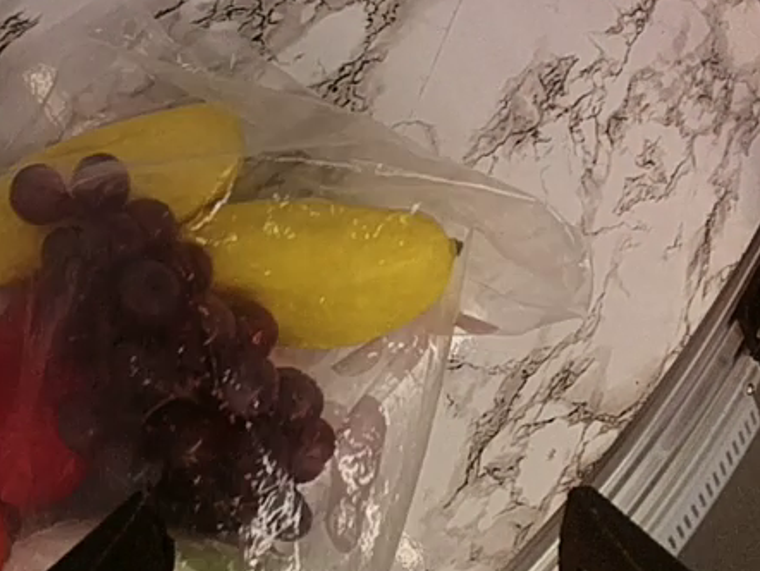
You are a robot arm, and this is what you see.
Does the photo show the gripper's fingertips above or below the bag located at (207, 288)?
below
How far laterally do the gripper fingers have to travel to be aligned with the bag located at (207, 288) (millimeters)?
51 left
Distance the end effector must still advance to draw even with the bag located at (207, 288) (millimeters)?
96
